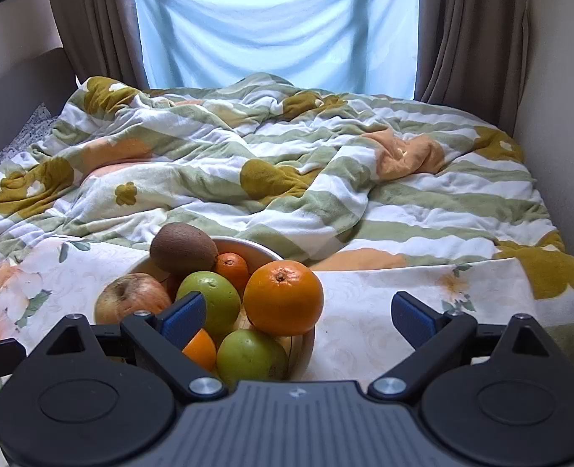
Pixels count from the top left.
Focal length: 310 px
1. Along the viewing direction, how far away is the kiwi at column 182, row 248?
261 mm
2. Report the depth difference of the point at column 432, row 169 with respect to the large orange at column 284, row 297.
505 mm
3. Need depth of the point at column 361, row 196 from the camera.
637 mm
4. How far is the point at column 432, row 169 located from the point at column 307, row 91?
568 mm
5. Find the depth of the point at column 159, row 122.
798 mm
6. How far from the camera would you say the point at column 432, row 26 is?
885 mm
